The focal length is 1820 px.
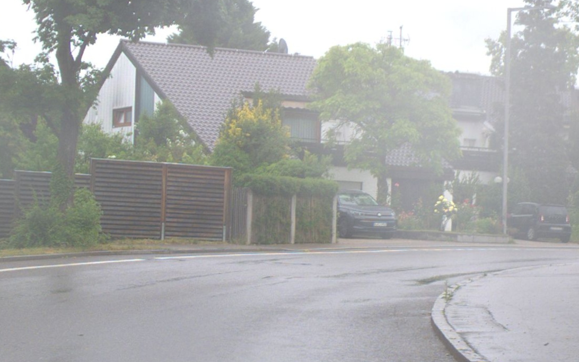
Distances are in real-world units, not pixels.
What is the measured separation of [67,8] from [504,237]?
84.8 feet

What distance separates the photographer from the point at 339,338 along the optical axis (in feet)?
58.2

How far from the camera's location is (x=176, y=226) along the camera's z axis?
4836 centimetres

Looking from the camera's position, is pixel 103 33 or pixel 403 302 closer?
pixel 403 302

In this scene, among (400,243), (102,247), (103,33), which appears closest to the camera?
(102,247)

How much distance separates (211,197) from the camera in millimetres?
49162

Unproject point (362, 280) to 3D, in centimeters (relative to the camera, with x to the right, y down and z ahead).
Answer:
(120, 162, 2971)

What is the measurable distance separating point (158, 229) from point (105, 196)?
113 inches

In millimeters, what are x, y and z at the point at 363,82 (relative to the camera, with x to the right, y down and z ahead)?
(2788, -3673, 68336)

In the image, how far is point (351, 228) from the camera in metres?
55.3

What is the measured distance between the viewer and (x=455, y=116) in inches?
2572

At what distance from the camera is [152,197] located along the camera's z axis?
157 feet

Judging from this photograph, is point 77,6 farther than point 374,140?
No

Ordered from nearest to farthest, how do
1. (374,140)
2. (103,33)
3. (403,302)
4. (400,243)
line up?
(403,302), (103,33), (400,243), (374,140)

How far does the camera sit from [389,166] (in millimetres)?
65392

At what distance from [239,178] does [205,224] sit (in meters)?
1.69

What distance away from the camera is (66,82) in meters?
40.6

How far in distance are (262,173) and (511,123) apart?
90.1 ft

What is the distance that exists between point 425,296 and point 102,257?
12059 mm

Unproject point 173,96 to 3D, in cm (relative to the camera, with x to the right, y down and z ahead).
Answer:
(-447, -325, 7032)

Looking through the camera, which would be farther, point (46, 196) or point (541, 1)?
point (541, 1)

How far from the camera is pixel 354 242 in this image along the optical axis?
52.3 metres

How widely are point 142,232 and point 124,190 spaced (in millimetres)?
1235
